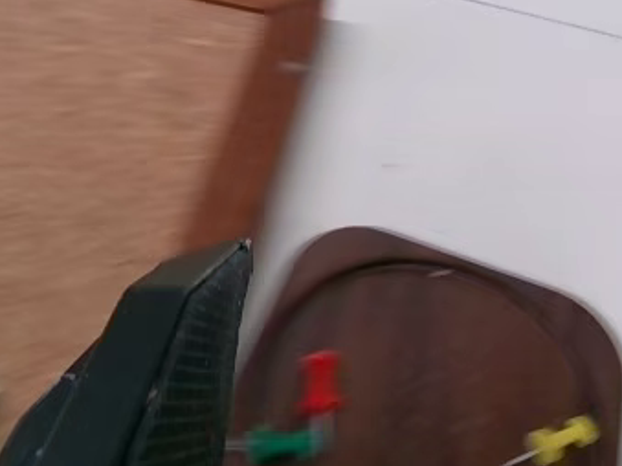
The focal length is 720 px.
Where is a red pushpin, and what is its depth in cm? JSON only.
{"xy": [322, 399], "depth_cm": 16.1}
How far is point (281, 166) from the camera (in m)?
0.199
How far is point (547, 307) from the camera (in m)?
0.189
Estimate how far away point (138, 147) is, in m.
0.195
